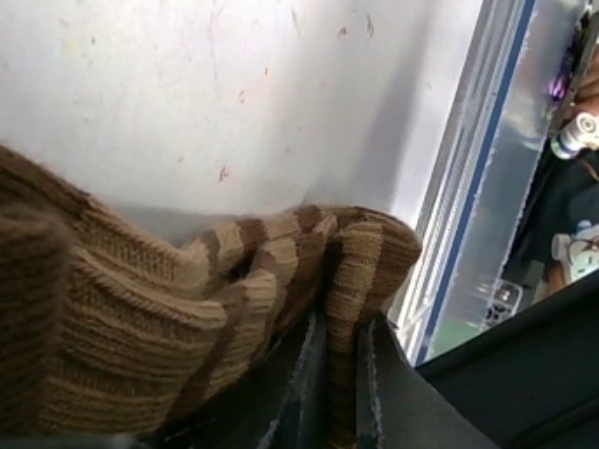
Measured in 3D, the distance from the spot at (x=84, y=376) to the brown sock at (x=81, y=324) is 7 mm.
From the camera's viewpoint, the farther of the spot at (x=309, y=128) and the brown sock at (x=81, y=324) is the spot at (x=309, y=128).
In this image, the depth of the spot at (x=131, y=229) is roughly 81 mm.
The camera sees the spot at (x=109, y=388) at a depth of 84 mm.
The camera sees the spot at (x=351, y=371) at a depth of 130 mm.
Measured from the camera, the farther of the spot at (x=399, y=16) and the spot at (x=84, y=376) is the spot at (x=399, y=16).
